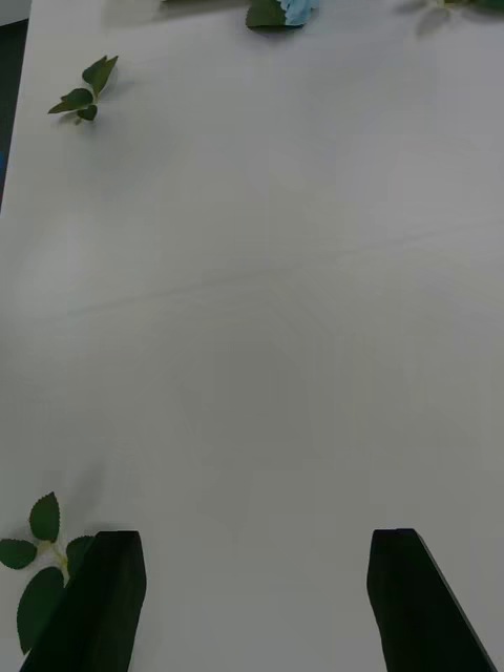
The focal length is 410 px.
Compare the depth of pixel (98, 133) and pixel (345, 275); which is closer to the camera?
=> pixel (345, 275)
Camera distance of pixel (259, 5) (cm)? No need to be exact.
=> 59 cm
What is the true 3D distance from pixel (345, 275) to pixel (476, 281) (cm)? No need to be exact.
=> 11 cm
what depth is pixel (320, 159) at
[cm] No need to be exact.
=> 46 cm
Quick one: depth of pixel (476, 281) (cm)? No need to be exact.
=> 37 cm
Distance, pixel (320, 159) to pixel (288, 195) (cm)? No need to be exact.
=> 6 cm
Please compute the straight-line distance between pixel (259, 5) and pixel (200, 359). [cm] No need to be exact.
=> 54 cm
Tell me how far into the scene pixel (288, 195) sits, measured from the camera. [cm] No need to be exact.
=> 44 cm
